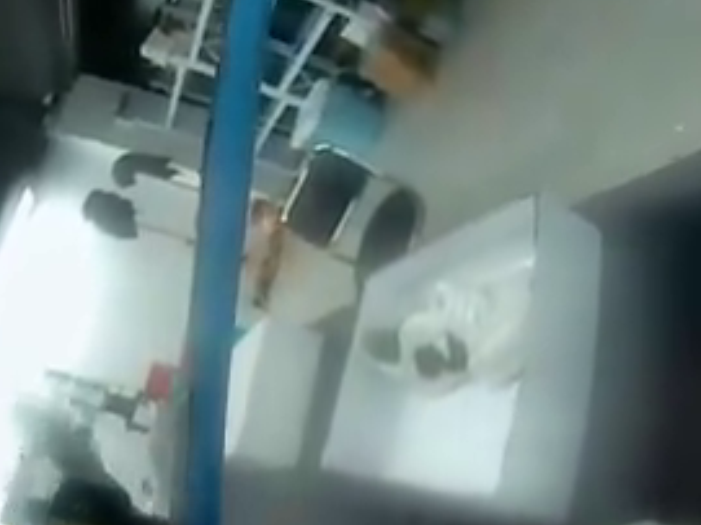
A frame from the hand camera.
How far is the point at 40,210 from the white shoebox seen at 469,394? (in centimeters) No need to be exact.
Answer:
459 cm.
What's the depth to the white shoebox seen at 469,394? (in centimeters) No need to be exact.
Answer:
65 cm.
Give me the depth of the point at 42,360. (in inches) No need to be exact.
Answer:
153 in.
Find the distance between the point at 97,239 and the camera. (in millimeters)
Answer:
4347 mm.
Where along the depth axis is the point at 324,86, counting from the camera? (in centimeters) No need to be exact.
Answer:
374 cm.
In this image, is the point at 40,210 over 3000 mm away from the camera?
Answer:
Yes.
